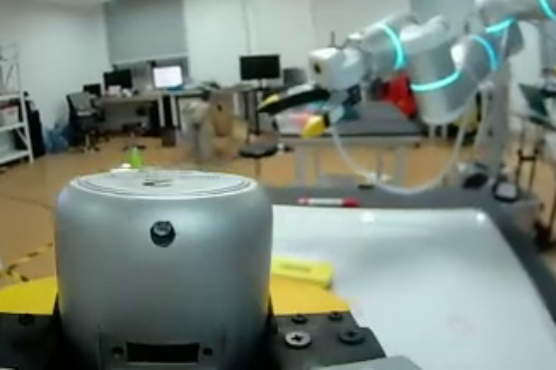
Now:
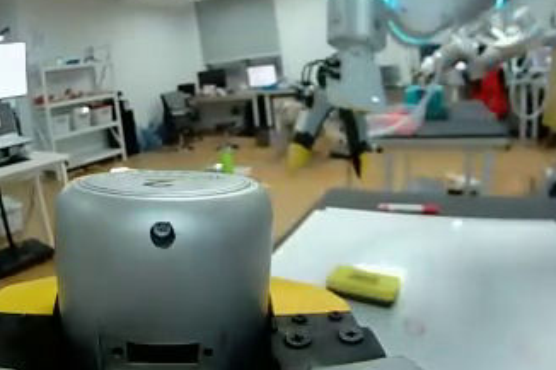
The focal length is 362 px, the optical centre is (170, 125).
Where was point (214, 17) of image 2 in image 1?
[122, 18]
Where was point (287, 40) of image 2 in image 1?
[195, 41]
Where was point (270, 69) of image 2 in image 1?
[176, 70]
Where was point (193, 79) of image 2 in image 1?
[99, 79]
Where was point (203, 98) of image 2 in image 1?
[109, 98]
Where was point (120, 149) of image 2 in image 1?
[27, 150]
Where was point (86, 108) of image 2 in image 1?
out of view
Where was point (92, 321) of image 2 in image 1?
on the gripper
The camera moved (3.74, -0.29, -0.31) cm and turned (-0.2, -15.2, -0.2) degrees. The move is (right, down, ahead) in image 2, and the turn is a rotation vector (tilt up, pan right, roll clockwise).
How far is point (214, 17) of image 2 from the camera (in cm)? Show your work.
Same point in image 1: (122, 18)
Lens distortion: small
With the camera's turn undone = (122, 18) rotated by (0.2, 15.2, 0.2) degrees = (219, 17)
Shift in x = 219 - 214 = 5 px, too small to triangulate
Depth ≈ 568.9 cm
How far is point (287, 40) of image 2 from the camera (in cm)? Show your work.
Same point in image 1: (195, 41)
Lens distortion: too large to triangulate
Depth ≈ 505.8 cm
